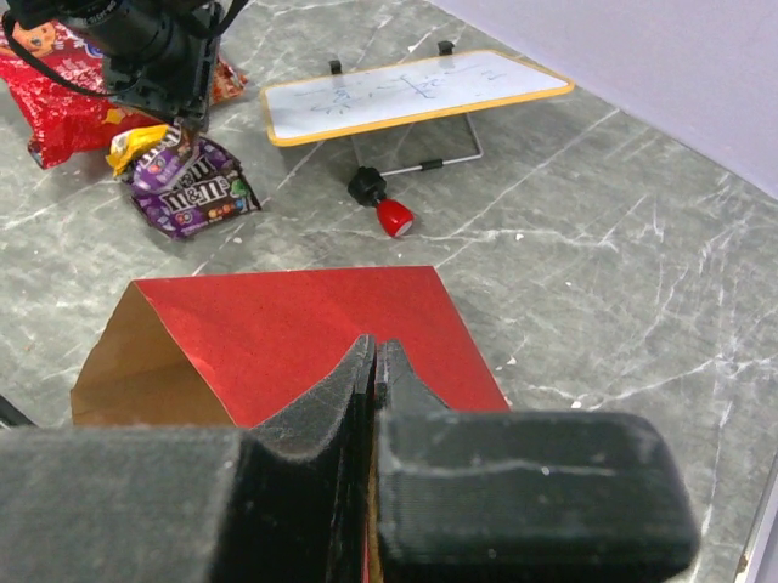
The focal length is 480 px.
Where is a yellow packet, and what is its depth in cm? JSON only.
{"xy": [130, 145], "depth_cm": 51.0}
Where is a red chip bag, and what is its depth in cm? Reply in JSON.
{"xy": [68, 122], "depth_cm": 48.5}
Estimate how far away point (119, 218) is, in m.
0.520
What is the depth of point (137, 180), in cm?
48.2
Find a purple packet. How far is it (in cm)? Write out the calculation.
Position in the image: (182, 211)
Endpoints: (147, 217), (253, 192)
Size in the image = √((253 − 147)² + (217 − 192)²) = 109 px
Physical size ≈ 11.0 cm
Distance from the camera = focal length × physical size ÷ size in the image = 480 × 11.0 ÷ 109 = 48.4 cm
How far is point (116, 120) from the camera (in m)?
0.510
